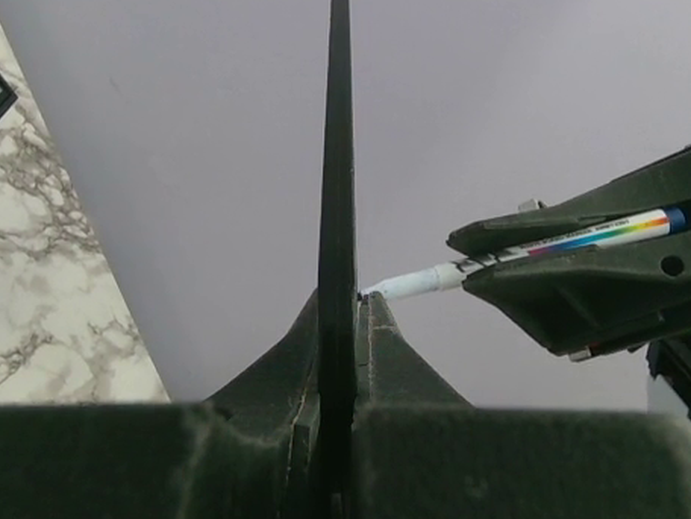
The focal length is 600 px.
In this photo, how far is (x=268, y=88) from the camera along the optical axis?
0.71m

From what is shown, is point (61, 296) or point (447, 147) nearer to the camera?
point (61, 296)

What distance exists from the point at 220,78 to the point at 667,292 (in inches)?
23.63

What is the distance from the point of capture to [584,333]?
25.1 cm

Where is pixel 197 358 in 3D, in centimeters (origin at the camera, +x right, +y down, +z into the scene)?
(-18.1, 12.1, 74.8)

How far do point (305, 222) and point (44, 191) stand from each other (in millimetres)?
283

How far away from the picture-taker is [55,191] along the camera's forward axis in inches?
25.72

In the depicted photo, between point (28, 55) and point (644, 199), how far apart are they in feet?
2.42

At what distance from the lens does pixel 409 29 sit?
68.1 centimetres

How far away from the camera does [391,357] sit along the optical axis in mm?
100

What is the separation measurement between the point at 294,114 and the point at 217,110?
3.69 inches

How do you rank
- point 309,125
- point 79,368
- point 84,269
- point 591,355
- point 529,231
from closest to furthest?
point 529,231 < point 591,355 < point 79,368 < point 84,269 < point 309,125

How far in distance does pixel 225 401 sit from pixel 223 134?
0.67 metres

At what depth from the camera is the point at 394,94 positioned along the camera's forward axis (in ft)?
2.27

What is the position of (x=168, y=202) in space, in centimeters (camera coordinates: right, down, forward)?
(-21.3, -7.0, 72.9)

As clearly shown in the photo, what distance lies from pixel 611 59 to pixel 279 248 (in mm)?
451

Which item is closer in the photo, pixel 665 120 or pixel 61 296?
pixel 61 296

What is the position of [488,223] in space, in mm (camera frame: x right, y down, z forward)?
(52, -13, 211)

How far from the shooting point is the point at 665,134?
2.186 ft

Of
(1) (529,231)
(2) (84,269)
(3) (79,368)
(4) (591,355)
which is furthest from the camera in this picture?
(2) (84,269)

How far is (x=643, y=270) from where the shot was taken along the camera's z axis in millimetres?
215

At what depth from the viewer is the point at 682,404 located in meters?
0.37

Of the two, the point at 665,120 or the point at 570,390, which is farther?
the point at 570,390
